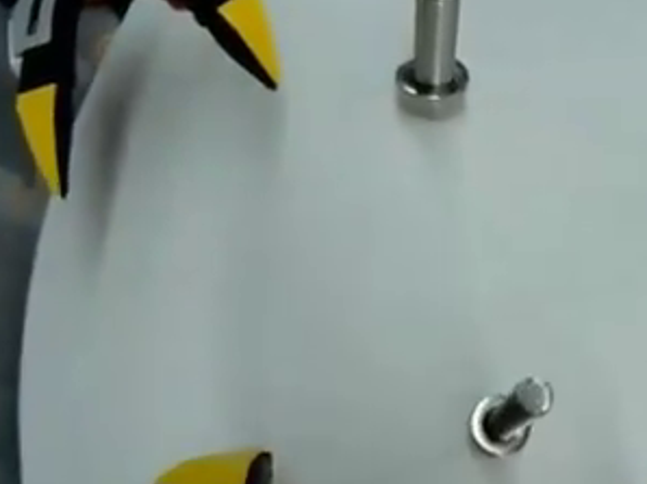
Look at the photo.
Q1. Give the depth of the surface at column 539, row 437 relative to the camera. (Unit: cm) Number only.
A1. 13.6

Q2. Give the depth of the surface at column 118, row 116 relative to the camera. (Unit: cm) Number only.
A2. 27.2

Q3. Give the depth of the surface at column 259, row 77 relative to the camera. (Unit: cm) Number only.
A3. 20.3

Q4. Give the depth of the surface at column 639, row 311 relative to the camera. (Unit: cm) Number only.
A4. 15.0

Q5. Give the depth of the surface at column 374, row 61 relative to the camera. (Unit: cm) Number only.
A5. 25.0

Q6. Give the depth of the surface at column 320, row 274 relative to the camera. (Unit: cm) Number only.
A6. 18.6

